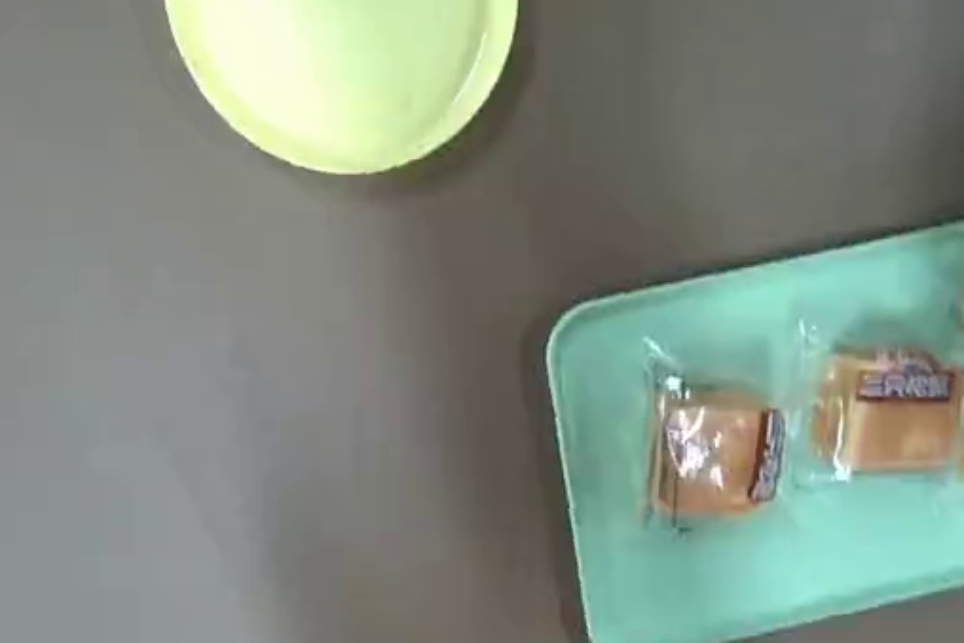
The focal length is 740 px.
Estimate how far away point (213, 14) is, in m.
0.392
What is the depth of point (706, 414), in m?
0.435
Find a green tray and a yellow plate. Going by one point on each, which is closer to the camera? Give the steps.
Green tray: at (845, 549), depth ≈ 53.1 cm
Yellow plate: at (348, 65), depth ≈ 40.9 cm
Compare the depths: 40.9 < 53.1
Closer to the camera: yellow plate
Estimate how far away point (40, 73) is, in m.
0.399
